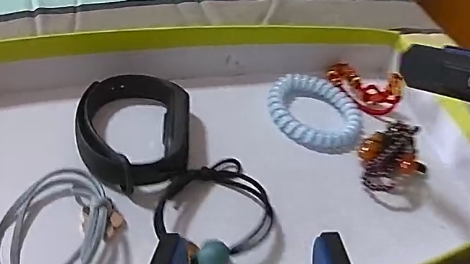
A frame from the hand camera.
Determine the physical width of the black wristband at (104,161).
~5.0 centimeters
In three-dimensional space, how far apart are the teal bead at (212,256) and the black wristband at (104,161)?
~6.0 centimeters
